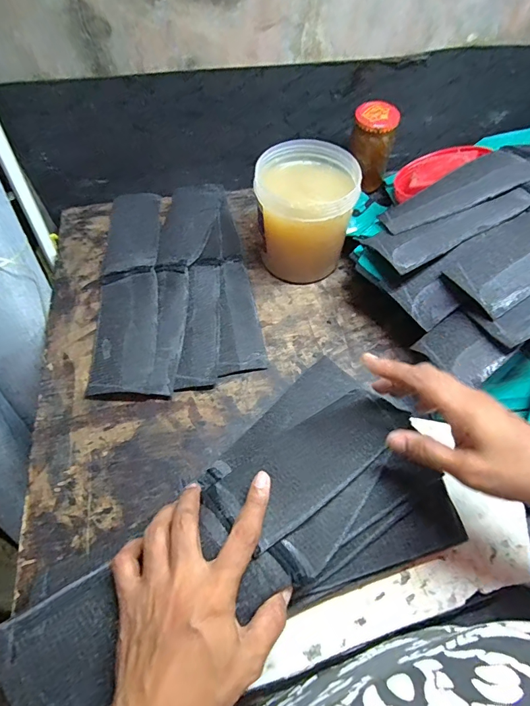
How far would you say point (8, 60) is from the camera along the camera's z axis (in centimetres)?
50.8

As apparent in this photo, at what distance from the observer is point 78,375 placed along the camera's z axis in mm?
466

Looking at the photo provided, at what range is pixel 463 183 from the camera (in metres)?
0.47

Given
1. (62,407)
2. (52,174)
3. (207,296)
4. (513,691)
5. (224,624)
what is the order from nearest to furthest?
1. (513,691)
2. (224,624)
3. (62,407)
4. (207,296)
5. (52,174)

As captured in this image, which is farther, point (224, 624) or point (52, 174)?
point (52, 174)

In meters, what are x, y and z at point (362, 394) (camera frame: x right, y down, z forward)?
(0.094, 0.040, 0.397)

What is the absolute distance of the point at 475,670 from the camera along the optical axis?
20.1 cm

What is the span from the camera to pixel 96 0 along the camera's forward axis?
1.558 feet

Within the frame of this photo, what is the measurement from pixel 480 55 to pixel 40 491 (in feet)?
2.57

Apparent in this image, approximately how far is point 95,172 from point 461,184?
20.67 inches

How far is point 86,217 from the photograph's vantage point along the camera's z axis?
61.8cm

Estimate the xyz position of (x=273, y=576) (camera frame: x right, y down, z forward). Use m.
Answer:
(0.006, 0.157, 0.287)

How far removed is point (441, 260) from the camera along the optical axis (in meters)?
0.43

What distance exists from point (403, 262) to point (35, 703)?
1.518ft

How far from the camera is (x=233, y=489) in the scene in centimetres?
32.3

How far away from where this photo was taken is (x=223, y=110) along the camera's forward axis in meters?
0.59

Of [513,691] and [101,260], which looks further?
[101,260]

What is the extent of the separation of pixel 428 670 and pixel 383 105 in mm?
625

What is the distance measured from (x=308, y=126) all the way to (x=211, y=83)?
155 millimetres

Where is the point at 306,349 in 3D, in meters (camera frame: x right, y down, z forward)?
(0.050, -0.004, 0.488)

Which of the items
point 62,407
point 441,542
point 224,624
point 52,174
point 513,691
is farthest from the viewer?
point 52,174

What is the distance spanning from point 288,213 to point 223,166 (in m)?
0.28

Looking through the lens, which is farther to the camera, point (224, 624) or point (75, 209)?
point (75, 209)
